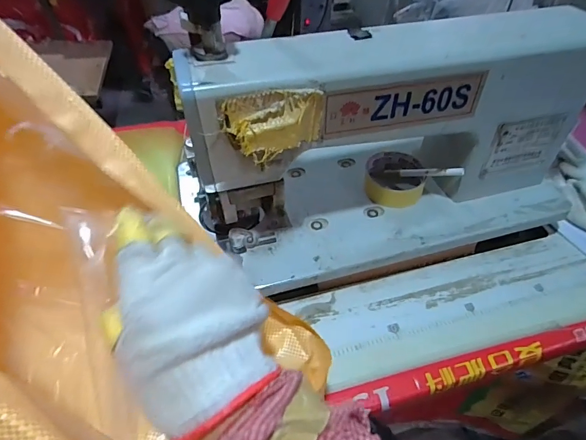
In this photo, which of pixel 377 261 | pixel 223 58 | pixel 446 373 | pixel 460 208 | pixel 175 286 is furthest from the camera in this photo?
pixel 460 208

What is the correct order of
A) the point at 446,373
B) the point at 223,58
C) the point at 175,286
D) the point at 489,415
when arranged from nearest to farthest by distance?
the point at 175,286
the point at 223,58
the point at 446,373
the point at 489,415

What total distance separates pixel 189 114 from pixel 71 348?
0.665 feet

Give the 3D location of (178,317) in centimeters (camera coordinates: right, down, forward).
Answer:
(-6.3, 5.4, 21.9)

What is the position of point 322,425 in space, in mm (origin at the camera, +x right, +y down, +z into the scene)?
(17, 118, 222)

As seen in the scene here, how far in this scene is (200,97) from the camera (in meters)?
0.32

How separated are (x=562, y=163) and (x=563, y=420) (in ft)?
1.94

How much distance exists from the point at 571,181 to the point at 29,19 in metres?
2.35

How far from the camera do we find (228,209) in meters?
0.43

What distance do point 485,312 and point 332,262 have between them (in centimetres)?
19.4

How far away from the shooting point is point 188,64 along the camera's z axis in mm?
335

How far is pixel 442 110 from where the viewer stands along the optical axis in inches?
15.16

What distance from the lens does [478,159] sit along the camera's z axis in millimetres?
453

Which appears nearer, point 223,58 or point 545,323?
point 223,58

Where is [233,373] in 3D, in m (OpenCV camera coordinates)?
(-0.034, 0.088, 0.226)

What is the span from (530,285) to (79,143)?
1.661ft

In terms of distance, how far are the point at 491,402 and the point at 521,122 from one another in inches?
23.11

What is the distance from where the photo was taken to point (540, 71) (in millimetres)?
373

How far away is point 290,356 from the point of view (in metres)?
0.33

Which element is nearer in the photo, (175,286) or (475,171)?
(175,286)

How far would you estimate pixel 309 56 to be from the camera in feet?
1.14

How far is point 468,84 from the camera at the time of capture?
0.37 m

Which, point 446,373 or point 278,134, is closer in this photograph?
point 278,134
